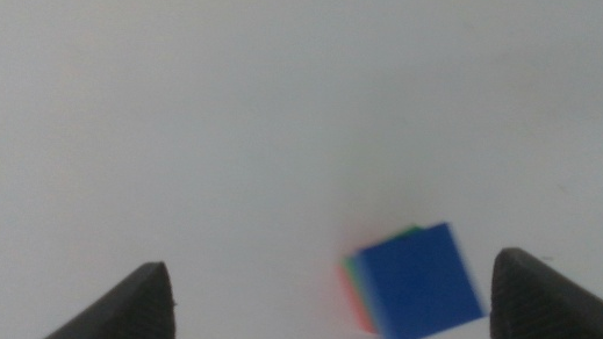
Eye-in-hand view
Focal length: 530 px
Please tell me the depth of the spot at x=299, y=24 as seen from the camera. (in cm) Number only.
45.8
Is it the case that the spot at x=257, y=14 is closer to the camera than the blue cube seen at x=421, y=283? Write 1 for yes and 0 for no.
0
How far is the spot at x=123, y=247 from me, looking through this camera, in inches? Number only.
16.1
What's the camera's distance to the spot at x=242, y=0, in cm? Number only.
46.2
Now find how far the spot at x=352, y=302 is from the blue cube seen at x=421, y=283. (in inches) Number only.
5.6
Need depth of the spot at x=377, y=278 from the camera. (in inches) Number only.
10.5
